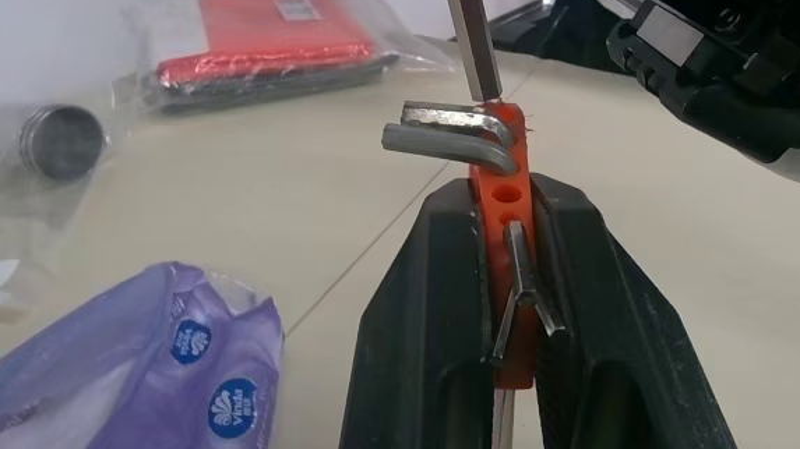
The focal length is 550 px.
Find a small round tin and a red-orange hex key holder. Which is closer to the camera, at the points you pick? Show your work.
Small round tin: at (63, 141), depth ~ 42.6 cm
Red-orange hex key holder: at (506, 232), depth ~ 7.7 cm
Compare the depths: 7.7 < 42.6
Closer to the camera: red-orange hex key holder
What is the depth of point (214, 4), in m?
0.620
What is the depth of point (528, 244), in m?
0.076
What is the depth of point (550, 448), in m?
0.067
